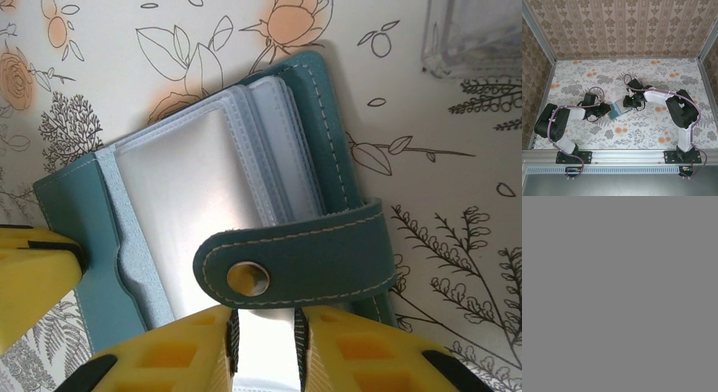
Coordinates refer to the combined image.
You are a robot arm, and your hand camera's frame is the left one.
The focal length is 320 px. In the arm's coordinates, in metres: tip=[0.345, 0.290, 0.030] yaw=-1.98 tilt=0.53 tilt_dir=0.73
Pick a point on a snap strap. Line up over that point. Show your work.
Snap strap: pixel (310, 253)
Going straight down, the gripper lands at: (283, 299)
Gap right in the image ≈ 0.016 m
Gap up in the image ≈ 0.026 m
Image right, in the arm's axes = (cos(yaw), sin(yaw)) = (cos(-1.98), sin(-1.98)) = (-0.398, -0.917)
Image up, in the arm's axes = (-sin(yaw), cos(yaw)) = (0.917, -0.398)
Move = gap right · image right + gap up · image up = 0.016 · (-0.398, -0.917) + 0.026 · (0.917, -0.398) = (0.017, -0.025) m
Target = tip + move = (0.345, 0.290) + (0.017, -0.025) = (0.362, 0.265) m
Distance to move = √(0.017² + (-0.025)²) = 0.030 m
Already lined up (within 0.02 m)? 0.030 ≥ 0.02, so no
